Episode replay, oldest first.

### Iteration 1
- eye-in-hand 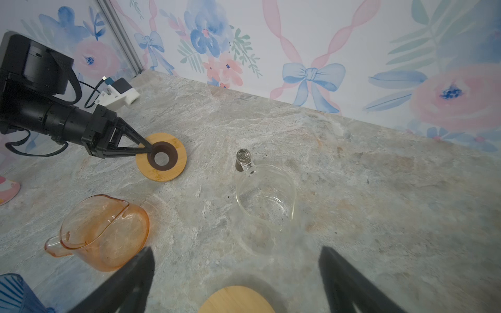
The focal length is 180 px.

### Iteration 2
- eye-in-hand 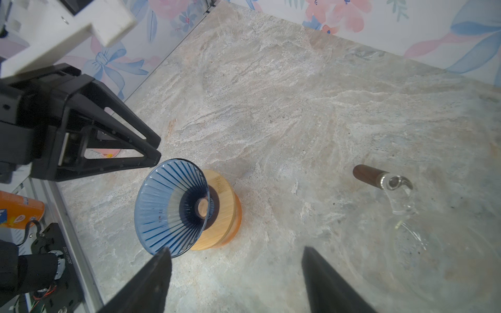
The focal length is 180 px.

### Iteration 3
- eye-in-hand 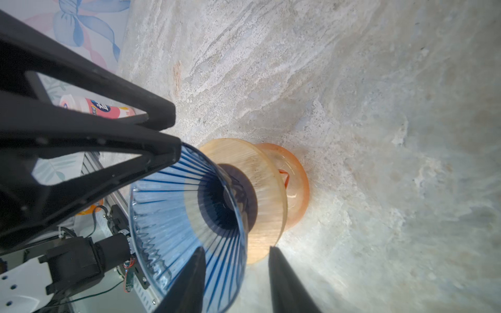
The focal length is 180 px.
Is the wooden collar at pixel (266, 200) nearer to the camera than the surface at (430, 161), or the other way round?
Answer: Should be the wooden collar at pixel (266, 200).
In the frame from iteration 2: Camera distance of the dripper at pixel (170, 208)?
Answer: Its depth is about 22.6cm.
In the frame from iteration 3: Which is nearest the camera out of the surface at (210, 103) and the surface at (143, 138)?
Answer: It's the surface at (143, 138).
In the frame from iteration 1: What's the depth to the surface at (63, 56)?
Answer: I'd say 26.5cm.
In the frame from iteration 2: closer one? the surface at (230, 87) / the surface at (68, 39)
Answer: That's the surface at (68, 39).
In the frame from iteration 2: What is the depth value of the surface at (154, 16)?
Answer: About 53.4cm.
